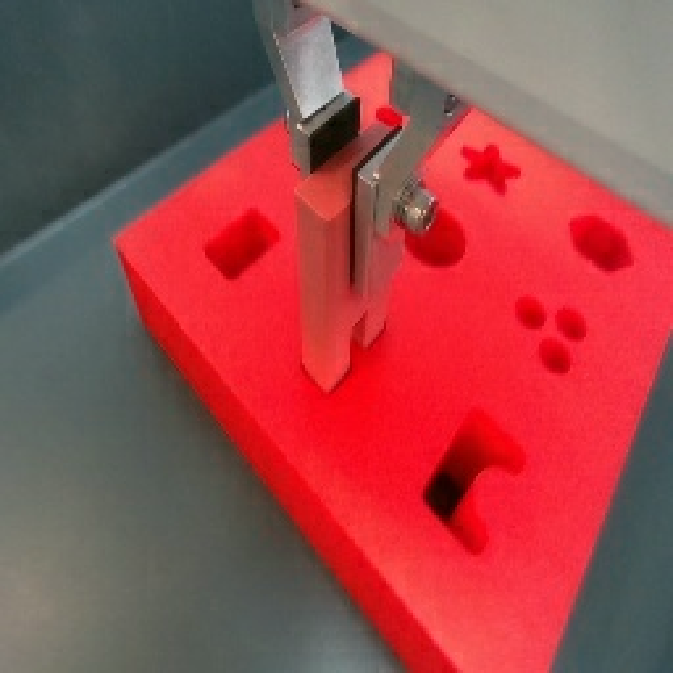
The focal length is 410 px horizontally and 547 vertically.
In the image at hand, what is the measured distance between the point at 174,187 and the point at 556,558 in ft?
0.949

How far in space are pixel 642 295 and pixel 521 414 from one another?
9.7 centimetres

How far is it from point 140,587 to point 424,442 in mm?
134

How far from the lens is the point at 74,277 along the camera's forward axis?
259 mm

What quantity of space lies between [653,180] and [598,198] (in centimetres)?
22.4

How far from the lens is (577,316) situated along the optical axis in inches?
7.99

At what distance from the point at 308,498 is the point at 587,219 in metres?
0.204

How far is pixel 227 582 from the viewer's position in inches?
7.26

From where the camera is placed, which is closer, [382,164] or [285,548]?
[382,164]

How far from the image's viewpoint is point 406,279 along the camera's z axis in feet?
0.676

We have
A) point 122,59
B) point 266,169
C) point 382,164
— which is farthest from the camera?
point 122,59

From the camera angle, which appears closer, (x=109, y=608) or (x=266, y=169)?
(x=109, y=608)

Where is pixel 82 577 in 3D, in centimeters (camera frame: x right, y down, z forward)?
(-11.0, 8.1, 18.1)

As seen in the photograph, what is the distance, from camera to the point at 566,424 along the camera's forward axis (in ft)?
0.567

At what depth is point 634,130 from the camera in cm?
5.9

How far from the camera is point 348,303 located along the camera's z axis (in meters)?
0.153

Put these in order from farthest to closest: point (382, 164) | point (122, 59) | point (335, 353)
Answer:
point (122, 59)
point (335, 353)
point (382, 164)

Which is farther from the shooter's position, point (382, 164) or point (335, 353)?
point (335, 353)

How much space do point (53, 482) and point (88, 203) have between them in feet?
0.518

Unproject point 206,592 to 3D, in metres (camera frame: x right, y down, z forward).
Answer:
(-0.055, 0.086, 0.182)

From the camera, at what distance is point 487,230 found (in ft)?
0.744

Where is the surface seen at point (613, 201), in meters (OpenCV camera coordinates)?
(0.173, -0.062, 0.247)

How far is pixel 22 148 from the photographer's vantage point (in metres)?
0.251
